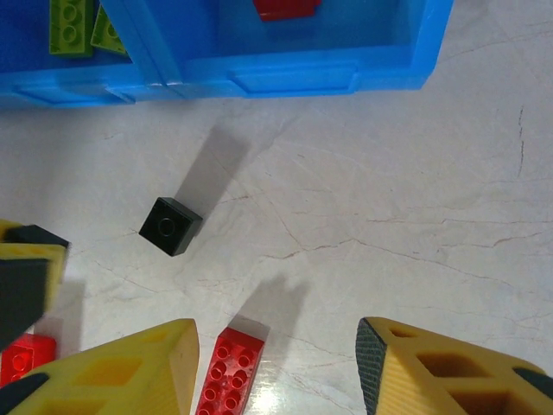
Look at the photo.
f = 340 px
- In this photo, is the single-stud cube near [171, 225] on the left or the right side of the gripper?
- Left.
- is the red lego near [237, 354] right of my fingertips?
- No.
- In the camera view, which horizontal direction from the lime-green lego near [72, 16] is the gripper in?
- Right.
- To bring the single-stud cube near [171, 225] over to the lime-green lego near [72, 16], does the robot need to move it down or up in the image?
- Up.
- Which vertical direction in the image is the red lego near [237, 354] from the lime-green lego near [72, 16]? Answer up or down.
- Down.
